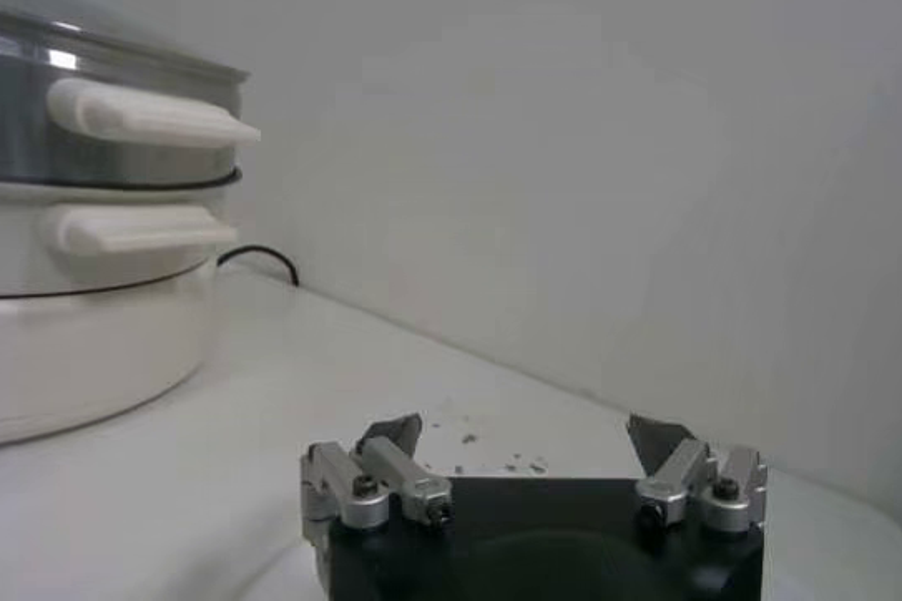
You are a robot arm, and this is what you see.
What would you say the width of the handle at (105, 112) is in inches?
About 1 inch, judging by the image.
